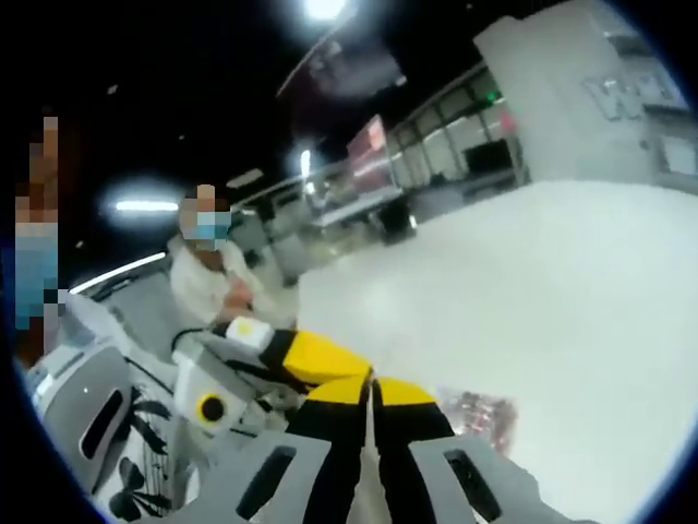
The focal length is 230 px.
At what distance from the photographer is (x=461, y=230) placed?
0.588 m

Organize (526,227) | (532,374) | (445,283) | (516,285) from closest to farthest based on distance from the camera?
(532,374) < (516,285) < (445,283) < (526,227)

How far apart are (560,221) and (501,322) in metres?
0.393

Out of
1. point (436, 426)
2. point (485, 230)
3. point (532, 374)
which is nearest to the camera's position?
point (436, 426)

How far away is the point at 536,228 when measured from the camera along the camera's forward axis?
0.412 meters

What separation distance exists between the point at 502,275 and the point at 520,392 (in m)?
0.213

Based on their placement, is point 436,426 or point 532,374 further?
point 532,374

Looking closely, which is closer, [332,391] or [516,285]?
[332,391]

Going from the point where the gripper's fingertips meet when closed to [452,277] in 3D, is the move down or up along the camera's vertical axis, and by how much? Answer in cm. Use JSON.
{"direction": "up", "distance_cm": 4.4}

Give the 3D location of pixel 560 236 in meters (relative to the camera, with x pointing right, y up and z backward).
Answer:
(0.386, 0.068, -0.331)

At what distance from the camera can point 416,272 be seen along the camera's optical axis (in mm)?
442

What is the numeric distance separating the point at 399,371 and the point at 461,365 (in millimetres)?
62

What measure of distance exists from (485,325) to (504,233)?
0.337 meters

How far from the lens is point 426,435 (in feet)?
0.202

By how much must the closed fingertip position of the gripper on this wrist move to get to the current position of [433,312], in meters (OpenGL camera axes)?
(0.081, 0.000, -0.166)

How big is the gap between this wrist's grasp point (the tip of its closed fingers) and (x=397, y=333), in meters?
0.158

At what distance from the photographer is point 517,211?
57.9cm

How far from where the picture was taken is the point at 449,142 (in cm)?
372.1

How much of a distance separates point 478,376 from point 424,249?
0.412m

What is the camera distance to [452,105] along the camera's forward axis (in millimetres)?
3218

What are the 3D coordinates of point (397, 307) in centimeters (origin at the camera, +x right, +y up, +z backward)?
(5.1, -5.5, -34.2)

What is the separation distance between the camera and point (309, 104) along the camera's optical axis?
68.6cm

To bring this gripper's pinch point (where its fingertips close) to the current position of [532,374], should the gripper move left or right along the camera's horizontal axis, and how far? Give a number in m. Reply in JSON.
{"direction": "right", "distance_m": 0.129}

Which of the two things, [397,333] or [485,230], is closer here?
[397,333]

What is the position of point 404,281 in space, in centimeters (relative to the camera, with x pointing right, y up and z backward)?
(7.4, -1.9, -42.3)

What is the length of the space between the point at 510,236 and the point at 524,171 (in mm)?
3103

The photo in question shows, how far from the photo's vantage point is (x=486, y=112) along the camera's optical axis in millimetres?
2714
